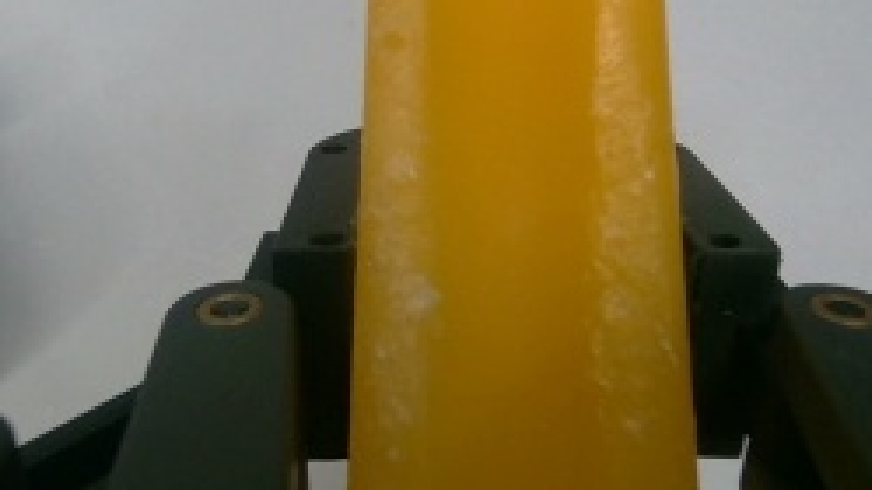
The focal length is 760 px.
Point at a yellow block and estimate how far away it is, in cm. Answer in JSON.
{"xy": [523, 446], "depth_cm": 6.8}
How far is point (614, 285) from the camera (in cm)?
7.2
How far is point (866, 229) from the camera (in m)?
0.22
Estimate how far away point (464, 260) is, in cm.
7.2
